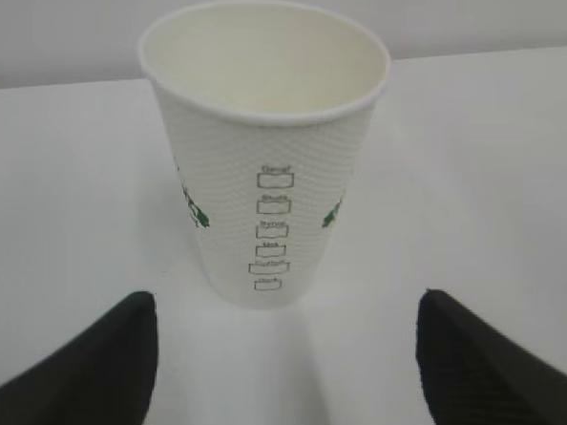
Point 321,121 or point 74,267: which one is farther away from the camera? point 74,267
Q: distance between point 74,267 and point 321,121 in millimeters? A rough figure will do. Leave out the unit. 161
depth check: point 11,48 vs point 292,201, which is farther point 11,48
Looking at this photo, what's the depth of point 297,159 in millimeters? A rough figure will do. Leave out the unit. 149
If I'm looking through this camera, how far away is point 60,186 in millimeters? A rough figure will do. Leave out the unit. 278
If I'm looking through this camera, how far away is point 346,82 in millimeters? A rough figure will do. Leave out the unit. 186
Distance between point 346,82 and point 297,159 please
(Unit: millimeters) A rough figure will do. Leave out the unit. 55
